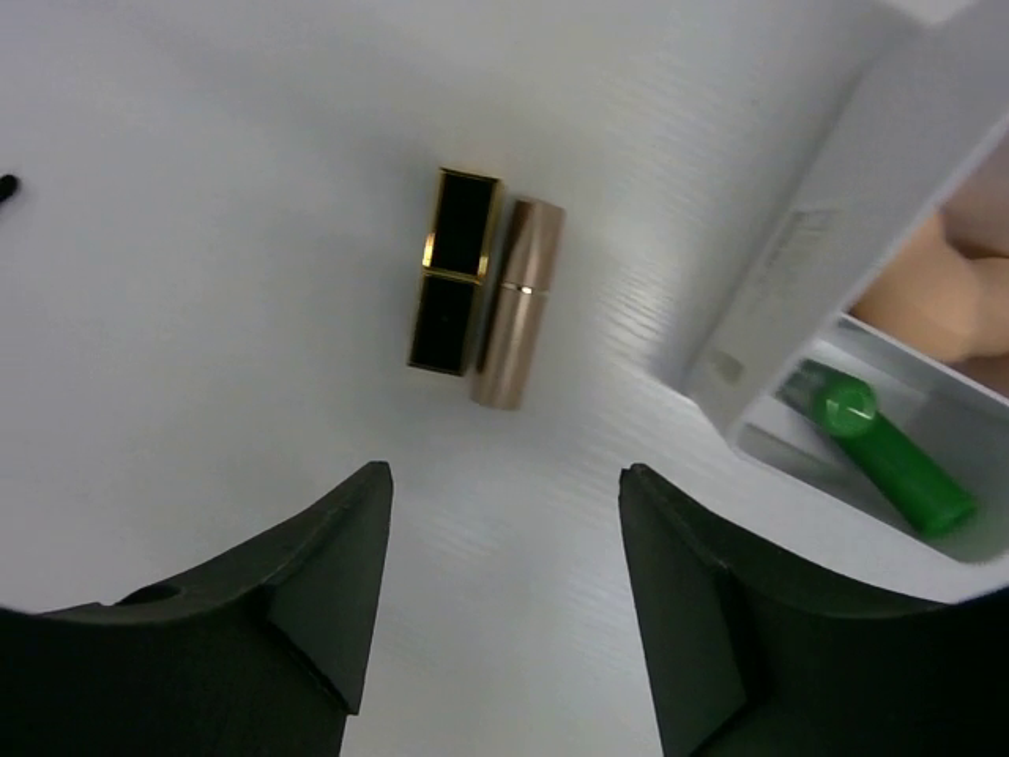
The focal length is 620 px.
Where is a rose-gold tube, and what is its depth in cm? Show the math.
Position in the image: (538, 221)
Opposite edges: (496, 408), (541, 202)
Size in the image = √((541 − 496)² + (408 − 202)²) = 211 px
Real size ≈ 7.9 cm
Distance from the camera = focal length × real size / size in the image = 620 × 7.9 / 211 = 23.2 cm
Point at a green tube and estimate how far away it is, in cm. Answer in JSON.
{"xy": [831, 398], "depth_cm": 18.2}
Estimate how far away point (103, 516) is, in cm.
27.7
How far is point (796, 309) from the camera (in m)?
0.179
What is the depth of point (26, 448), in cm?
27.2
